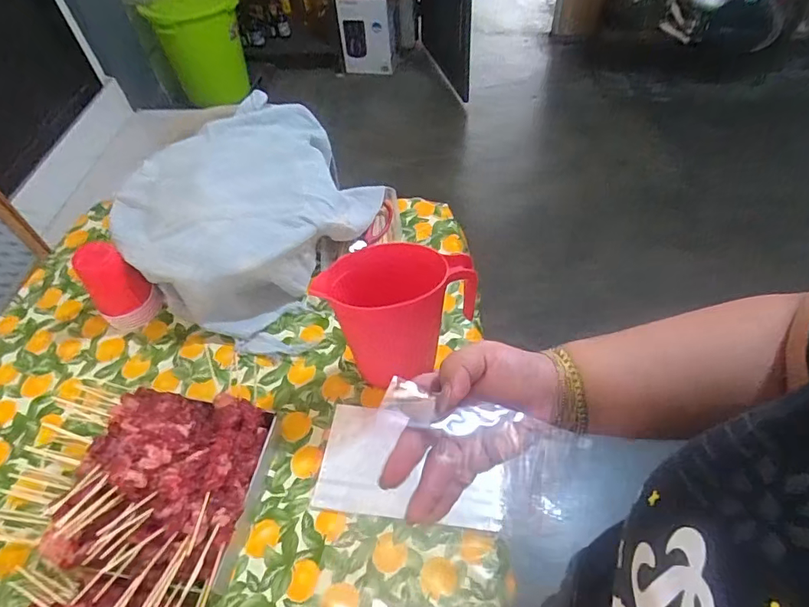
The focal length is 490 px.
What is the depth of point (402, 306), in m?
0.66
